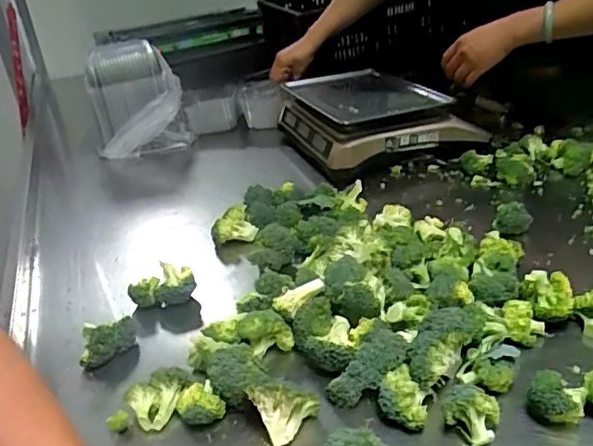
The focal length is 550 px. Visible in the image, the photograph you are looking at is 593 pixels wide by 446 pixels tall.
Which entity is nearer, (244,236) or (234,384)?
(234,384)

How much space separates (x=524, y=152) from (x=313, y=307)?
1.969ft

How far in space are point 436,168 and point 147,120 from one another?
2.004 ft

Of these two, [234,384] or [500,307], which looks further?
[500,307]

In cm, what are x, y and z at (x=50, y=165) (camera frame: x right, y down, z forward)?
(-72.0, -16.8, 160.5)

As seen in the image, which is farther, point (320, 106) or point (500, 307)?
point (320, 106)

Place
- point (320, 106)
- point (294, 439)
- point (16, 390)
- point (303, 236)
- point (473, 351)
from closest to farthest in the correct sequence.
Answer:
1. point (16, 390)
2. point (294, 439)
3. point (473, 351)
4. point (303, 236)
5. point (320, 106)

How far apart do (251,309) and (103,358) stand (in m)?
0.174

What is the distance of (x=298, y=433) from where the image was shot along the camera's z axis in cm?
50.4

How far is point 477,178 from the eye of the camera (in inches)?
37.25

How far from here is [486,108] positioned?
1198 millimetres

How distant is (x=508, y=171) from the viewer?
92.3cm

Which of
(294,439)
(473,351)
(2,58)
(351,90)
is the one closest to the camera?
(294,439)

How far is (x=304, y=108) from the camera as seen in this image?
1.075 metres

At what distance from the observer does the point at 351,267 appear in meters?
0.611

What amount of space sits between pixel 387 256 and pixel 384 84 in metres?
0.532

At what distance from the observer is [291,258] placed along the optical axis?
2.534ft

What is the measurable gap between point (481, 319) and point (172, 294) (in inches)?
14.45

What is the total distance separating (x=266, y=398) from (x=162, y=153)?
85.4 centimetres

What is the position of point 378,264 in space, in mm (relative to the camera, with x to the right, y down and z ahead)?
(100, 51, 671)

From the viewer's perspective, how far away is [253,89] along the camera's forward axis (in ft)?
4.205

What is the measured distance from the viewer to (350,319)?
1.952 feet

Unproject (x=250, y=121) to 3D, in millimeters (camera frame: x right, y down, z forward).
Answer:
(-103, -228, 1237)
